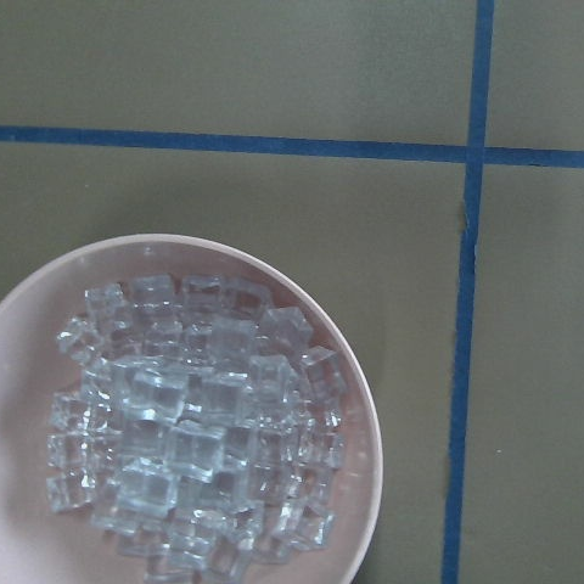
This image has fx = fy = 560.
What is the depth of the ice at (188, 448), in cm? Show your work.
Real size ≈ 3.1 cm
Endpoints: (166, 443), (221, 457)
Apparent size = √((221 − 166)² + (457 − 443)²) = 57 px
Depth = focal length × real size / apparent size = 560 × 3.1 / 57 = 30.5 cm
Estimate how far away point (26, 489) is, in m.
0.297
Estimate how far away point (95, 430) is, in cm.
30.8
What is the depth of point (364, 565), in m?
0.346
